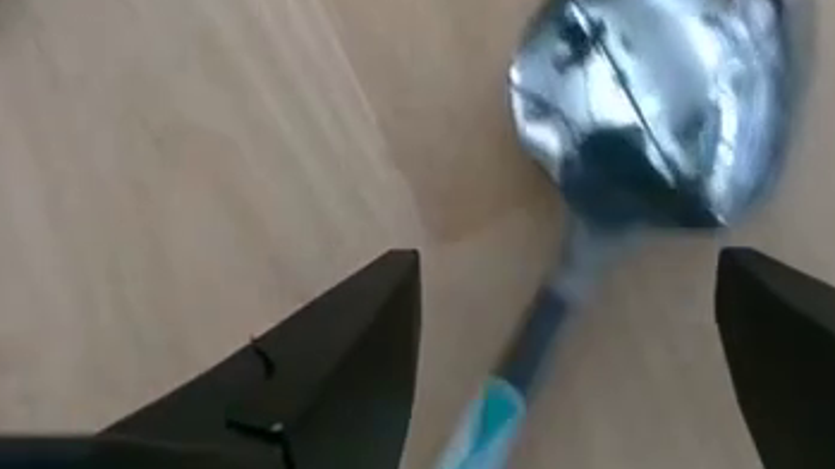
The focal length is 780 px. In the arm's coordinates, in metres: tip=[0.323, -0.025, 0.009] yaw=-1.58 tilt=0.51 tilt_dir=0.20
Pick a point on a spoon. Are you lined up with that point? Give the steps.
Spoon: pixel (654, 104)
Going straight down, the gripper lands at: (568, 275)
Gap right in the image ≈ 0.012 m
Gap up in the image ≈ 0.023 m
Image right, in the arm's axes = (cos(yaw), sin(yaw)) = (cos(-1.58), sin(-1.58)) = (-0.009, -1.000)
Image up, in the arm's axes = (-sin(yaw), cos(yaw)) = (1.000, -0.009)
Move = gap right × image right + gap up × image up = 0.012 × (-0.009, -1.000) + 0.023 × (1.000, -0.009) = (0.023, -0.012) m
Goal = tip + move = (0.323, -0.025) + (0.023, -0.012) = (0.346, -0.037) m
Distance to move = √(0.023² + (-0.012)²) = 0.026 m
Lined up (within 0.02 m)? 0.026 ≥ 0.02, so no
